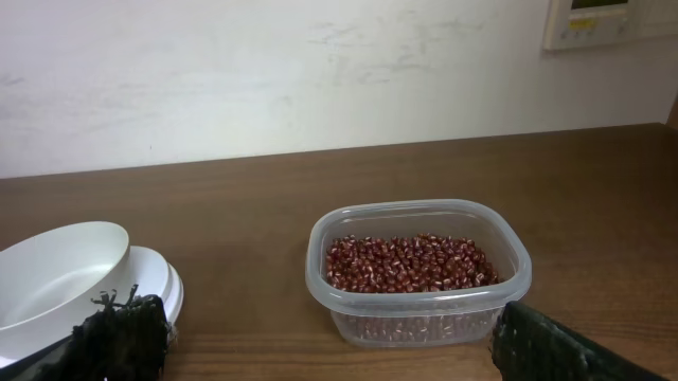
Comparing pixel (396, 363) and pixel (31, 26), the more distant object is pixel (31, 26).
The camera is separated from pixel (319, 288) by 236 mm.
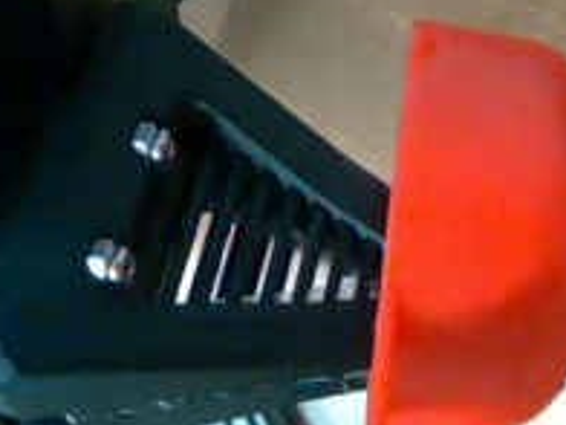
Comparing pixel (131, 284) and pixel (342, 59), the more distant object is pixel (342, 59).
The camera is separated from pixel (186, 362) by 133 mm.
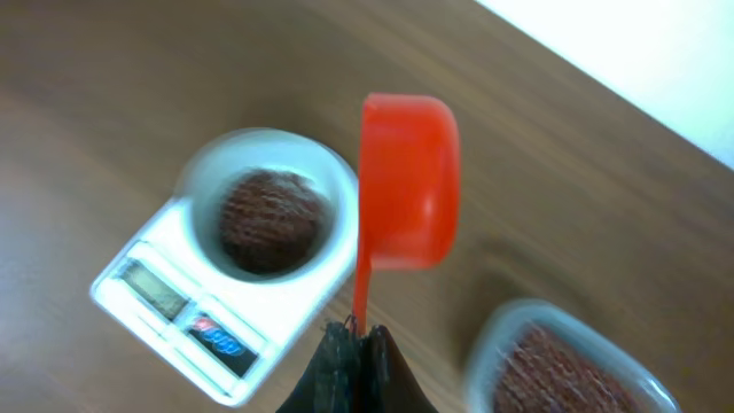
Comparing pixel (507, 114) and pixel (161, 195), the more distant object is pixel (507, 114).
The camera is separated from pixel (602, 348) by 290 mm.
